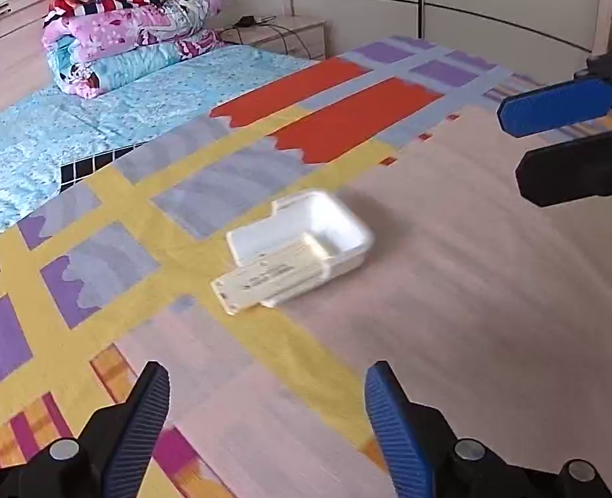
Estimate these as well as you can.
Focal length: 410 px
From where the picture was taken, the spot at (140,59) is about 123.6 centimeters away.
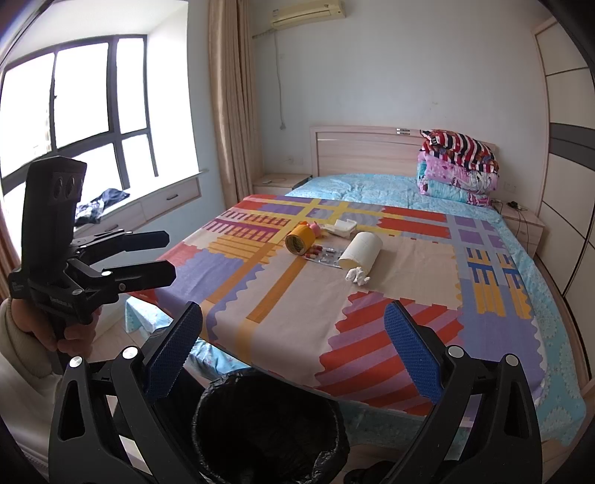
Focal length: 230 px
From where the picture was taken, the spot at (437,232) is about 46.4 centimeters away.
